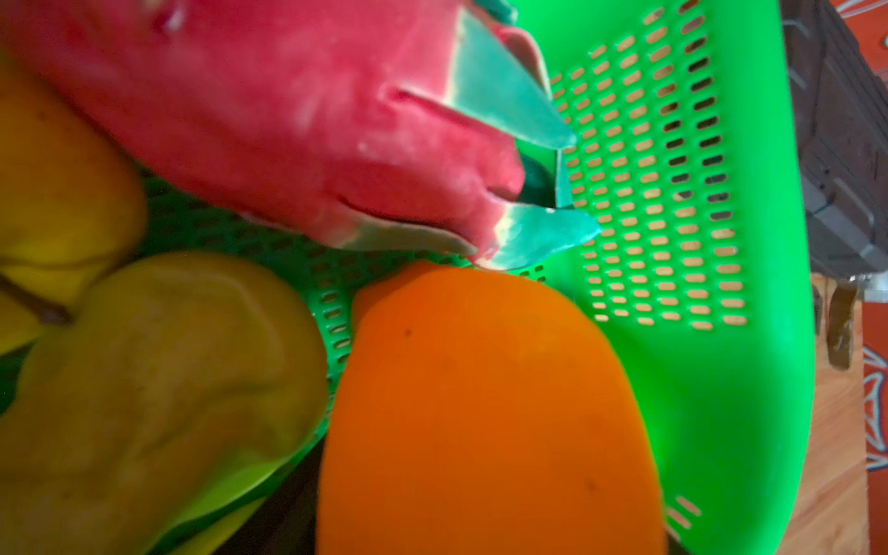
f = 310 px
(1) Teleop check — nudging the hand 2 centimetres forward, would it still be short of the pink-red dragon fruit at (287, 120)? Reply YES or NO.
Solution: NO
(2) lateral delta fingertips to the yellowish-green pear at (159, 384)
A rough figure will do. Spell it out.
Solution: Left six centimetres
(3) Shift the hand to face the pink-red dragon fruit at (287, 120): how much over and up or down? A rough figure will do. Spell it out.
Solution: Left three centimetres / up eight centimetres
